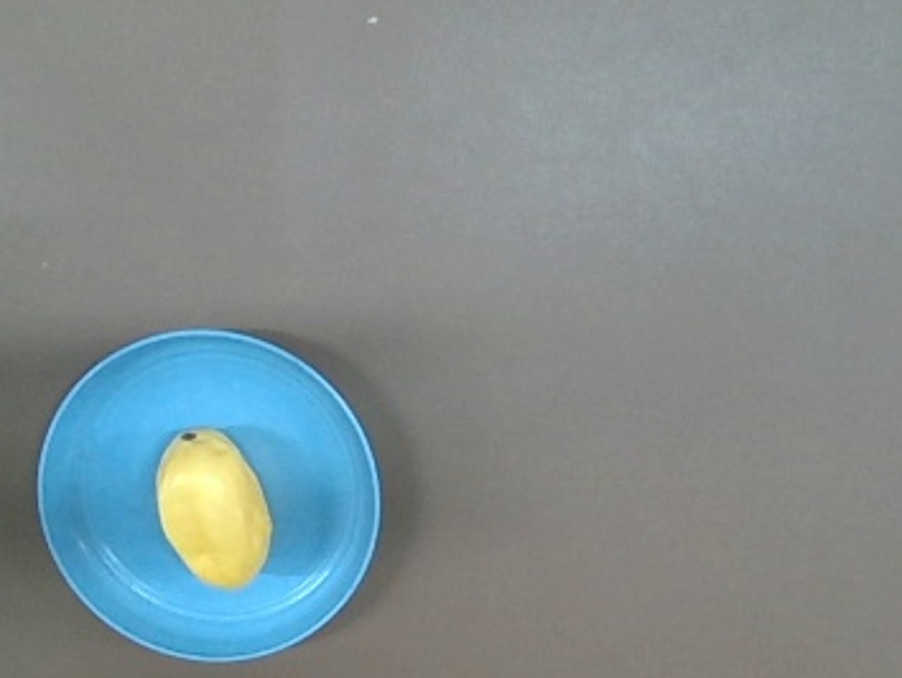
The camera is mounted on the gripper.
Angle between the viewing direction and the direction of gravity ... 7 degrees
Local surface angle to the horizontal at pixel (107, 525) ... 8 degrees
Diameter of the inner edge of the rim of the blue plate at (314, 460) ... 18.5 centimeters
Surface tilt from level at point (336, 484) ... 16 degrees
